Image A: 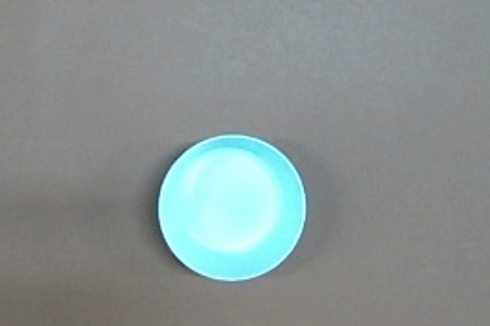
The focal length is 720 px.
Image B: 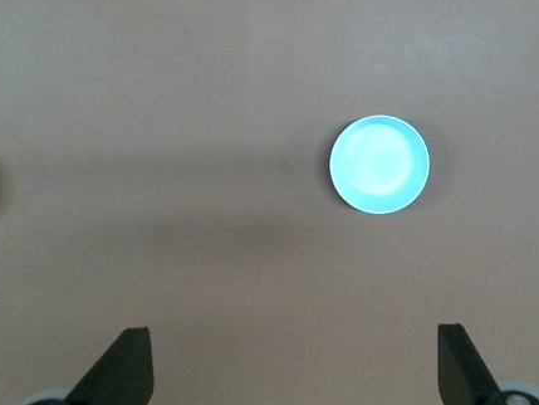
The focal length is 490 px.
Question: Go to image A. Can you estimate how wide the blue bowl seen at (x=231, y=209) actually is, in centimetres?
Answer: 12.4 cm

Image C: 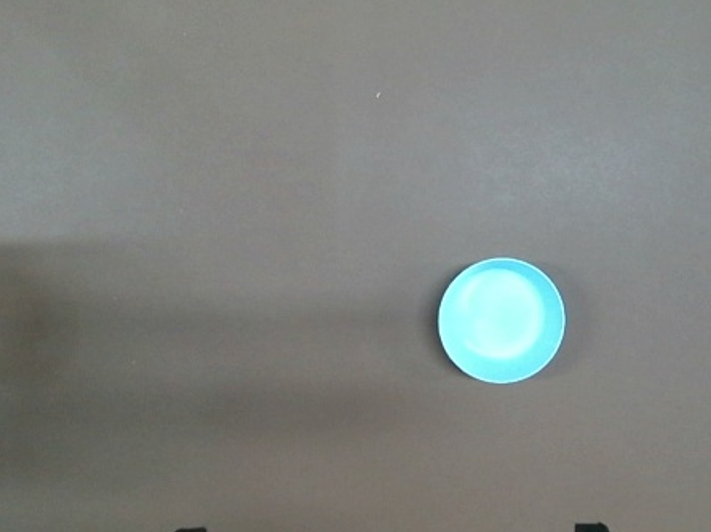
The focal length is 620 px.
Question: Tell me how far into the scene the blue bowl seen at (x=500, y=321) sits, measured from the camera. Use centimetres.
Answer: 62.2 cm

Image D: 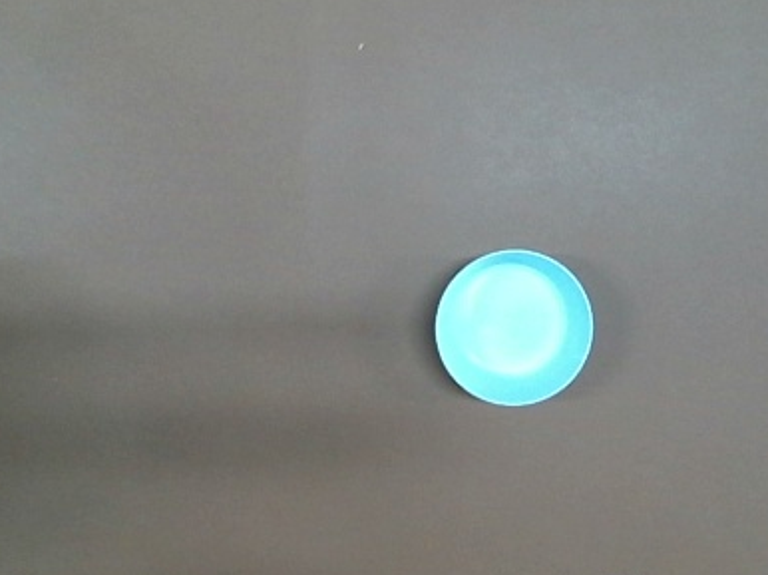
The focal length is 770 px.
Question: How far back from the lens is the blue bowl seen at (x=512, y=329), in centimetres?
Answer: 62.2 cm

